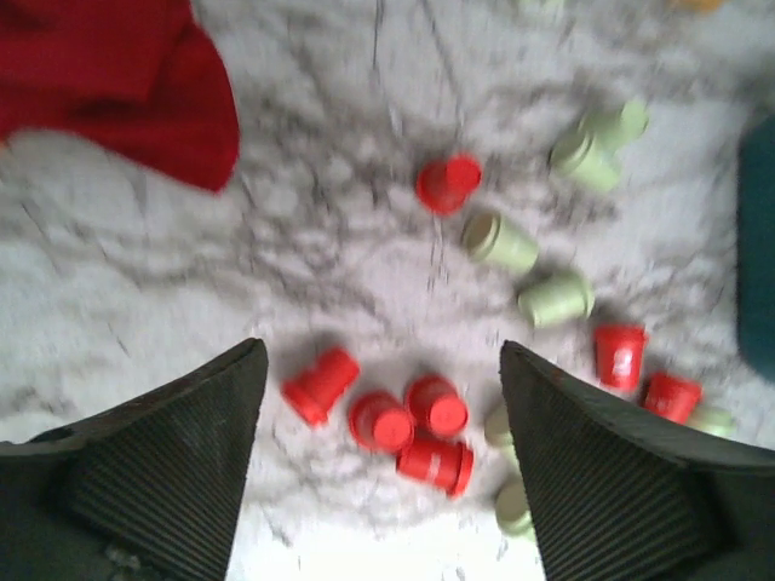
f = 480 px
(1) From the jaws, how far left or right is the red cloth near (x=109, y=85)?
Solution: That's 134 millimetres to the left.
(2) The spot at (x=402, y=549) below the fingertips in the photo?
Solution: Yes.
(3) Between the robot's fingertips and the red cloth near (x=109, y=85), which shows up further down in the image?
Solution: The robot's fingertips are further down in the image.
